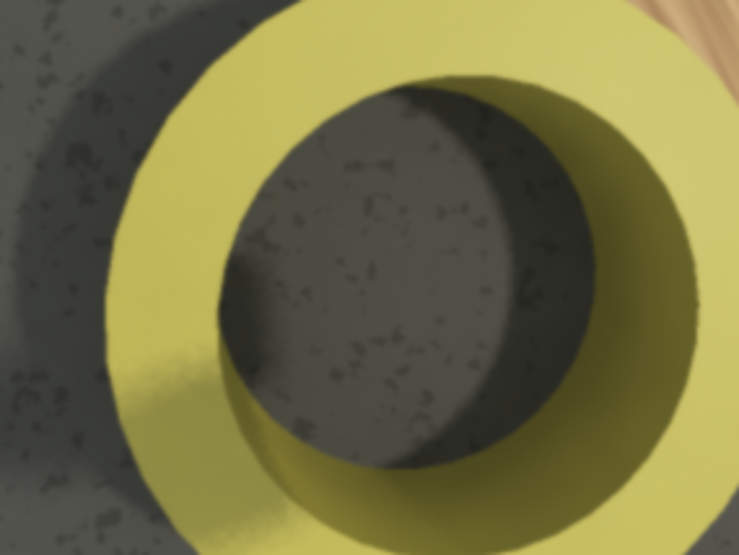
Taking depth into account, the spot at pixel (328,177) and the spot at pixel (532,110) are 0.041 m apart.
The spot at pixel (86,11) sits 0.202 m from the camera.
The spot at pixel (302,289) lies at a distance from the spot at pixel (86,11) of about 0.064 m.
The image puts the spot at pixel (532,110) at a depth of 0.197 m.
From the viewpoint of this photo, the spot at pixel (696,374) is 0.177 m away.
